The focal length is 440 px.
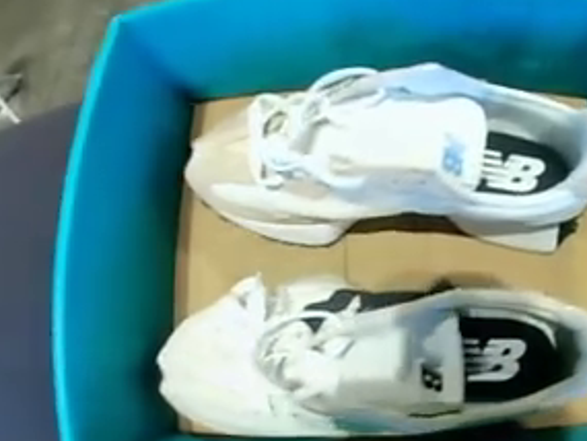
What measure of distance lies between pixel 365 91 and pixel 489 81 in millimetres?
135

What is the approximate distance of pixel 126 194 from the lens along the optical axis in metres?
0.294

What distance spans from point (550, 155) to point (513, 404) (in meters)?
0.176

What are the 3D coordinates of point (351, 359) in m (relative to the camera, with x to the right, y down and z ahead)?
(0.029, 0.073, 0.220)

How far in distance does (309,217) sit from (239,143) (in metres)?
0.069

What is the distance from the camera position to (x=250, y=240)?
346mm

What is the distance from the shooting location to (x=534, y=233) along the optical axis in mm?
273

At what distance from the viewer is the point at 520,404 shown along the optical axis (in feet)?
0.631

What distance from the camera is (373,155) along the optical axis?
254 mm

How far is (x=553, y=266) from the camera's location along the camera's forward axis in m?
0.286

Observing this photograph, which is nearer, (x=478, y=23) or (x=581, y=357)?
(x=581, y=357)

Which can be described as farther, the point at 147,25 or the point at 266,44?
the point at 266,44

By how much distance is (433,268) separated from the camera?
308 millimetres

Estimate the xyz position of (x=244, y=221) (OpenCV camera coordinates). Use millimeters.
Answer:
(-36, 0, 317)

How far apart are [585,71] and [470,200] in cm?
17.9

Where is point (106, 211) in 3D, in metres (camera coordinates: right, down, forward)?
(-0.125, -0.012, 0.271)

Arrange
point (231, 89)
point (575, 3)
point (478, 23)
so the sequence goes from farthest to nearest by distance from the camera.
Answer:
point (231, 89) → point (478, 23) → point (575, 3)

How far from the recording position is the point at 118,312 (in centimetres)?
27.4

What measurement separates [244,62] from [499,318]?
26.6cm

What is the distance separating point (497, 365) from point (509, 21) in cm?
23.3

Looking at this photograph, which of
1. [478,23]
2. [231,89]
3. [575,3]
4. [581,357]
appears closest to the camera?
[581,357]

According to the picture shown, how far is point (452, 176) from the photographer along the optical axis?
0.797 feet

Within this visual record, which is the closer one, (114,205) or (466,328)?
(466,328)
